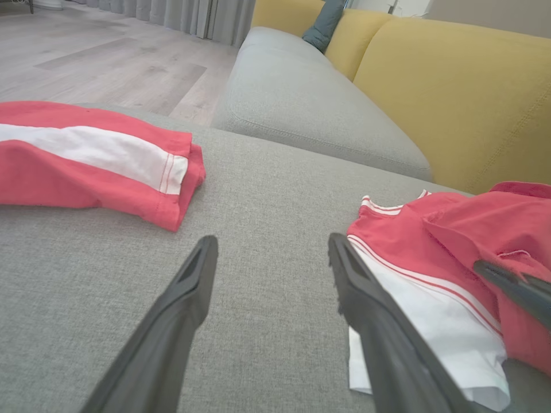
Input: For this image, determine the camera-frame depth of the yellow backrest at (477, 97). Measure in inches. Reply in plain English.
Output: 27.1 in.
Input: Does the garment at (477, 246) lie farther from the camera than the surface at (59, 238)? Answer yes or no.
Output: yes
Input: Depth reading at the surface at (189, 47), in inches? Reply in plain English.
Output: The camera is 103.7 in from the surface at (189, 47).
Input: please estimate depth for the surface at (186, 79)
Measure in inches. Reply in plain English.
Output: Approximately 71.9 in.
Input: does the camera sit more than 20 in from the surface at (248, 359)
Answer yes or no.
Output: no
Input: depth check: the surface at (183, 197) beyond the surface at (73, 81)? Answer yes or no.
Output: no
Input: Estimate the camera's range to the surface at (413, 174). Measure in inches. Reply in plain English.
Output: It's about 27.3 in away.
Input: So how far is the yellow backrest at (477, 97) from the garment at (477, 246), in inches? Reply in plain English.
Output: It comes to 25.2 in.
